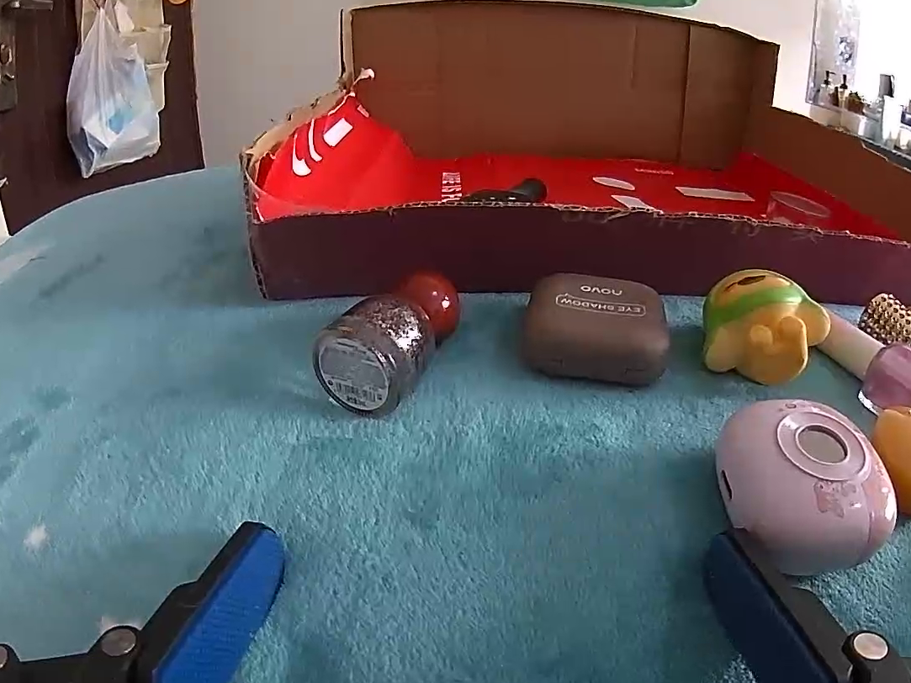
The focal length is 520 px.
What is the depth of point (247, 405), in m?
0.148
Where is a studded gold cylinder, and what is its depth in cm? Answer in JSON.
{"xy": [898, 320], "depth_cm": 16.9}
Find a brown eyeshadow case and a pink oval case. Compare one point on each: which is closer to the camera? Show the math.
Brown eyeshadow case: at (593, 337), depth ≈ 15.5 cm
Pink oval case: at (807, 493), depth ≈ 9.5 cm
Depths: 9.5 < 15.5
Answer: pink oval case
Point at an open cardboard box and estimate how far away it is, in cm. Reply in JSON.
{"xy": [579, 253], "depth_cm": 19.1}
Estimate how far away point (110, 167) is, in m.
0.704
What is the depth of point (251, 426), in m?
0.140
